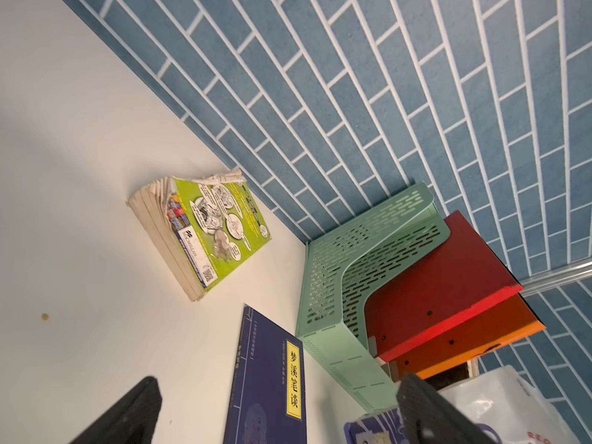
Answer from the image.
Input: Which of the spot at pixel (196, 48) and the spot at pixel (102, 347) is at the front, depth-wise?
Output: The spot at pixel (102, 347).
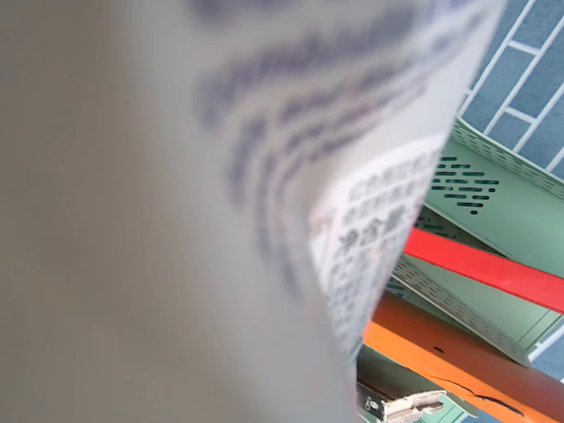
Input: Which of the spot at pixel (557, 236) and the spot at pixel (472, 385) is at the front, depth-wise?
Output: The spot at pixel (472, 385).
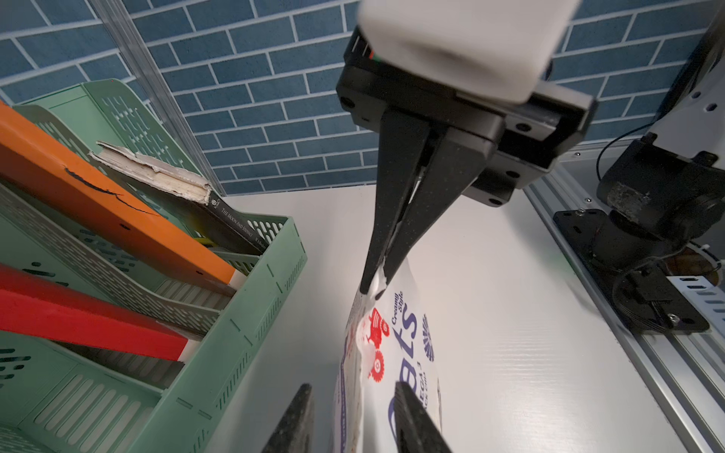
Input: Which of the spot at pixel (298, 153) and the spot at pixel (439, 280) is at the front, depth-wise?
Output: The spot at pixel (439, 280).
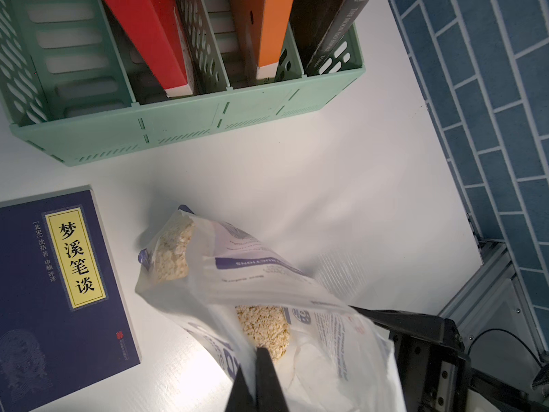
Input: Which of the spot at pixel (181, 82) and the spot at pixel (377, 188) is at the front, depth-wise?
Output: The spot at pixel (181, 82).
